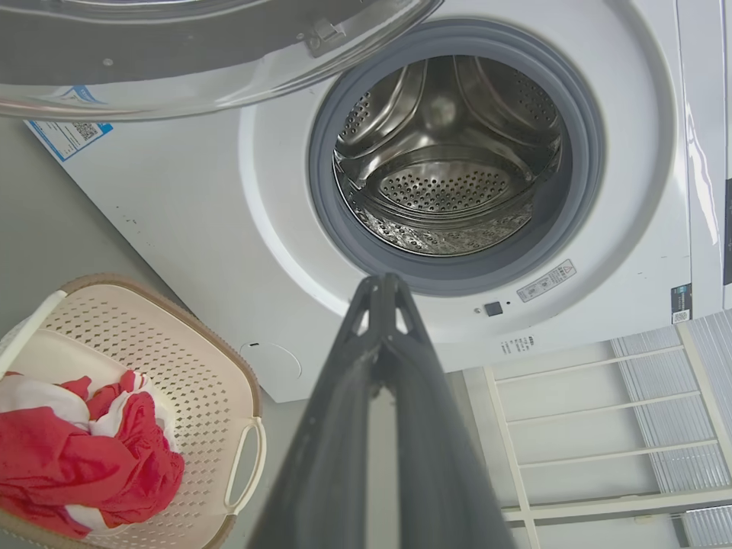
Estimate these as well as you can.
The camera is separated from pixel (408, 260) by 0.570 metres.
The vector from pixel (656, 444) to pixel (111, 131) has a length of 1.982 metres.
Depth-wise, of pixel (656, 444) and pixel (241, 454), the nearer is pixel (241, 454).
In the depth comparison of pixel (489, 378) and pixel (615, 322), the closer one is pixel (615, 322).
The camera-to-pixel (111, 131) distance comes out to 0.471 metres.
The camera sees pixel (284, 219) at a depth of 0.521 metres.
